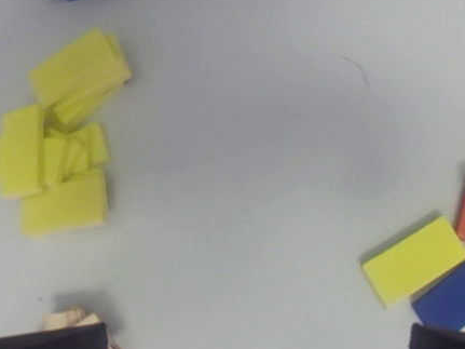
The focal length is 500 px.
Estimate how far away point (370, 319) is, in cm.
19.7
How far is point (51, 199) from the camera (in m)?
0.206
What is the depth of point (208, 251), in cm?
21.1
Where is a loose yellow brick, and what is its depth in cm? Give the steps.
Location: (413, 259)
Edges: (401, 238), (429, 284)
Span in the image = √((429 - 401)² + (284 - 238)²) = 54 px
Actual span ≈ 2.3 cm
Distance from the camera = focal length · actual span / span in the image = 500 · 2.3 / 54 = 21.3 cm
